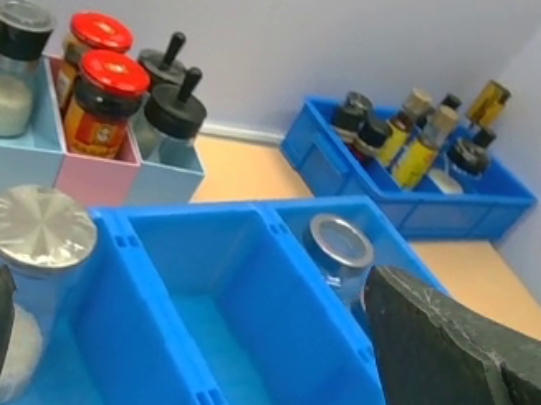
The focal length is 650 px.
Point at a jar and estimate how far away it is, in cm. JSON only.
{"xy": [113, 83], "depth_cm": 57.4}
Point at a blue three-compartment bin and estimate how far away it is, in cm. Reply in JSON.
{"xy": [197, 404], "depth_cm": 39.2}
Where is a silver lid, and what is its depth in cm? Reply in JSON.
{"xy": [38, 230], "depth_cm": 38.1}
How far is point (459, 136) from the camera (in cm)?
88.9
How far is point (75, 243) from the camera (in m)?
0.386
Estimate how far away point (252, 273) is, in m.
0.581
